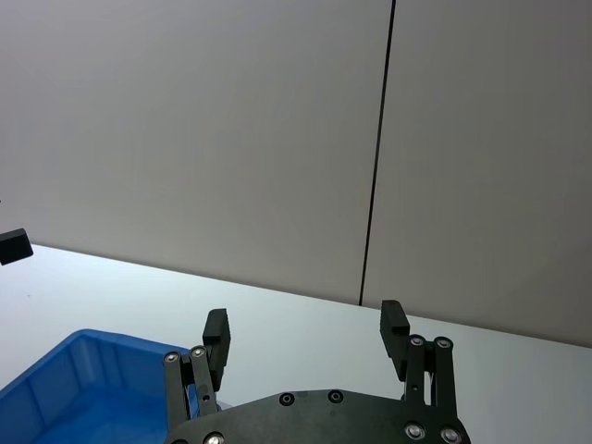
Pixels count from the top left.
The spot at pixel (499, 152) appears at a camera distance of 17.3 inches.
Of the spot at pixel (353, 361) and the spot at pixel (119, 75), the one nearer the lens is the spot at pixel (353, 361).
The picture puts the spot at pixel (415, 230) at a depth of 20.0 inches.
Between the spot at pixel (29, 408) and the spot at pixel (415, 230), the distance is 18.9 inches.
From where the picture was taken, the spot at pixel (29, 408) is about 13.4 inches away.
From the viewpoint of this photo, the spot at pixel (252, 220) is 22.8 inches away.
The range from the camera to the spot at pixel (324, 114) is 19.1 inches.
